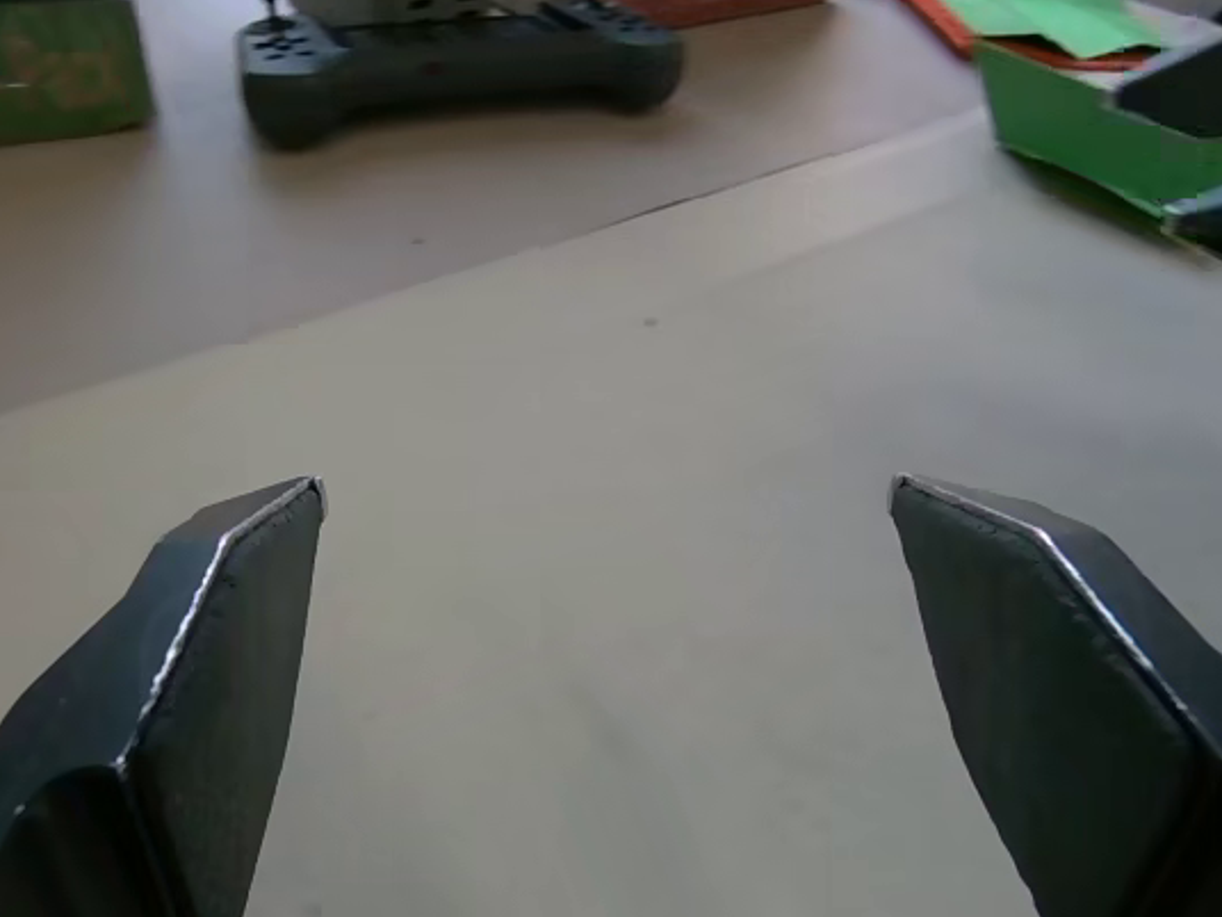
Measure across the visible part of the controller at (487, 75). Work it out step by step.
Physical size: about 19.8 cm
Edge pixels: (241, 62), (676, 86)
Size in the image = sqrt((676 - 241)^2 + (86 - 62)^2) = 436 px
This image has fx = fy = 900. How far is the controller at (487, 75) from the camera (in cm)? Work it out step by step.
Depth = focal length * physical size / size in the image = 900 * 19.8 / 436 = 40.9 cm
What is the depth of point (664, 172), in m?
0.388
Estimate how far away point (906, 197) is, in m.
0.372
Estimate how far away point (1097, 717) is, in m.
0.068
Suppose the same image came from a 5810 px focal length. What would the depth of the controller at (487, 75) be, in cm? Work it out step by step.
Depth = focal length * physical size / size in the image = 5810 * 19.8 / 436 = 263.8 cm
